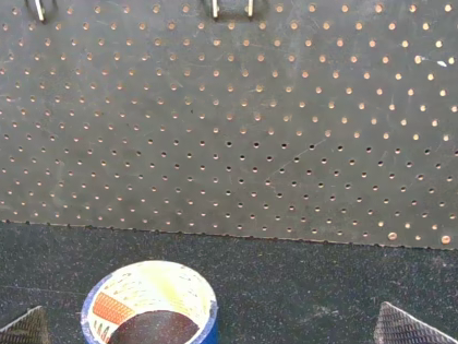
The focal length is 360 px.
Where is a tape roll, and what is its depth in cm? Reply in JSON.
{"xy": [154, 285], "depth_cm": 28.3}
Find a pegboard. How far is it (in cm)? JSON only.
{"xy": [346, 121], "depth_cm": 31.3}
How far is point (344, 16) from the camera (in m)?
0.278
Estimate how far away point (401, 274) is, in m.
0.327
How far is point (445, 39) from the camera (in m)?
0.276
